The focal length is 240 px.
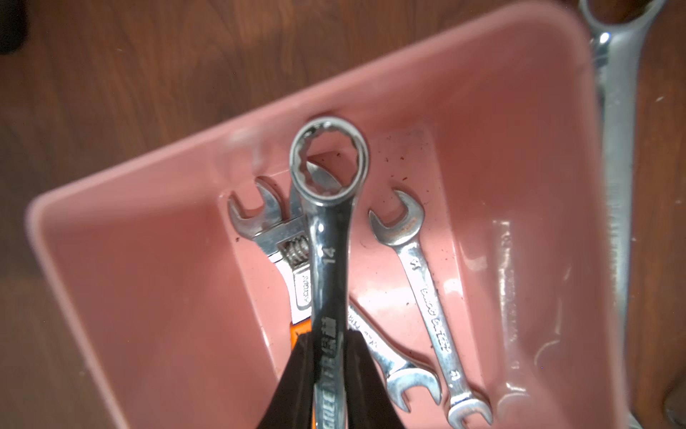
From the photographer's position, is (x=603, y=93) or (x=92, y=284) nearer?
(x=92, y=284)

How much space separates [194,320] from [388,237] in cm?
11.0

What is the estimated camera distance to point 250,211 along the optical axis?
0.486 ft

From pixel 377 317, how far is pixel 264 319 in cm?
7.4

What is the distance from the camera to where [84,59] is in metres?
0.15

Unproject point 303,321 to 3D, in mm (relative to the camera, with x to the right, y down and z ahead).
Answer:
(-21, 64, 152)

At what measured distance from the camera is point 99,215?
0.09 metres

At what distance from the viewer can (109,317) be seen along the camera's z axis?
0.282 ft

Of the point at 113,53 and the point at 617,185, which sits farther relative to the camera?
the point at 113,53

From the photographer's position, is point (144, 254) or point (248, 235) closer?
point (144, 254)

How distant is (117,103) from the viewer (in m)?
0.15

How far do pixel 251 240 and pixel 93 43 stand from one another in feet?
0.48

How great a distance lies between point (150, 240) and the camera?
0.11 meters

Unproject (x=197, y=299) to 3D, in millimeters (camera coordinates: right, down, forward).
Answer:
(-72, 42, 125)

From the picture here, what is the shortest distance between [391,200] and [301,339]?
87mm

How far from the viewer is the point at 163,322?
0.10 metres

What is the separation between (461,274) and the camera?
13.8 cm

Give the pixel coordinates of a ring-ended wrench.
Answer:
(328, 237)
